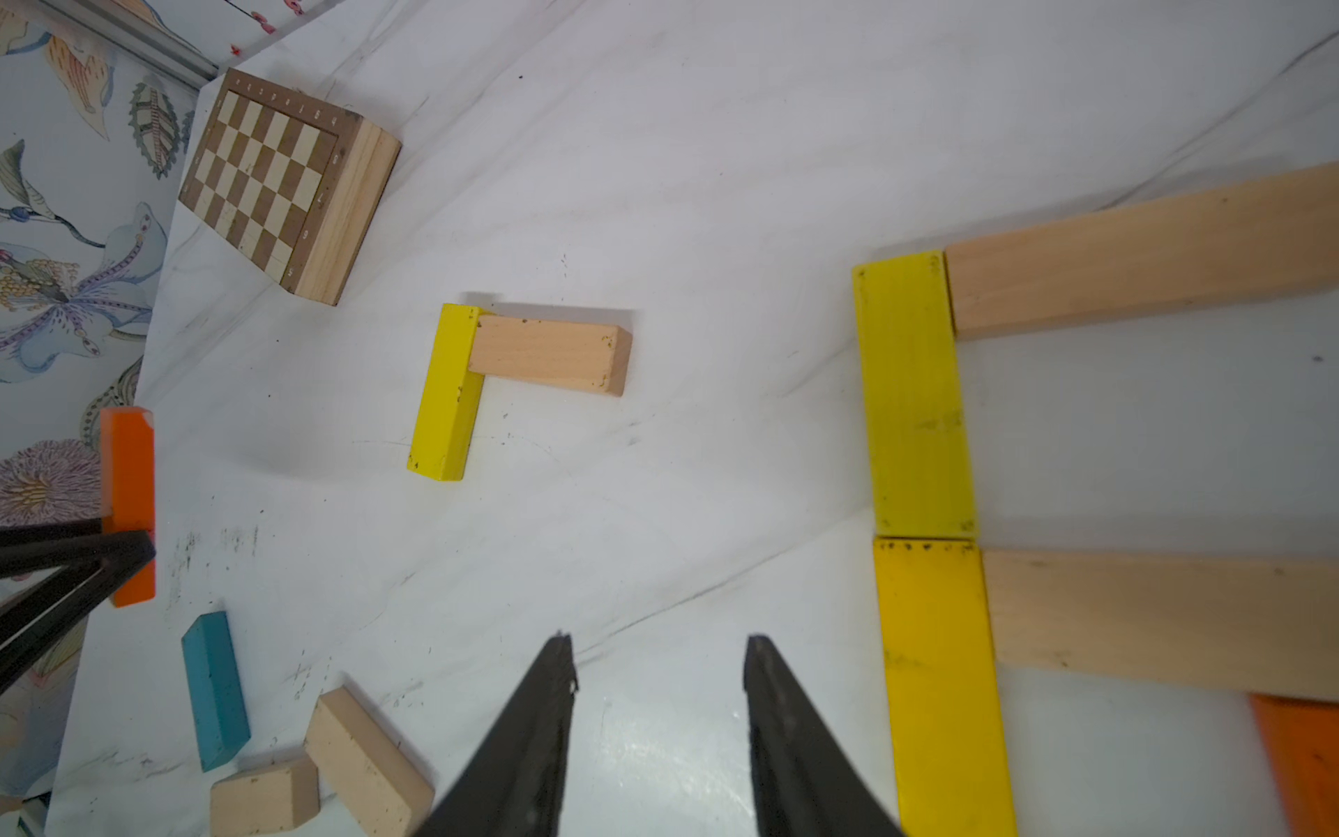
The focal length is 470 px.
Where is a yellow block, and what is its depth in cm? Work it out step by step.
Location: (904, 315)
Edges: (901, 257), (927, 537)
Span in pixels = sqrt((927 - 901)^2 + (537 - 257)^2) = 281 px
Real span ≈ 8.8 cm
Depth = focal length * real span / span in pixels = 470 * 8.8 / 281 = 14.7 cm
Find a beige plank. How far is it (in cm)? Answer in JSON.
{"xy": [1006, 274], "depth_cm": 15.0}
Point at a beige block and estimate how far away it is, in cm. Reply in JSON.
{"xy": [383, 792], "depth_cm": 23.1}
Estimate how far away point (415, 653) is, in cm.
25.3
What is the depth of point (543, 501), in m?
0.23
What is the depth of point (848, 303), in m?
0.18
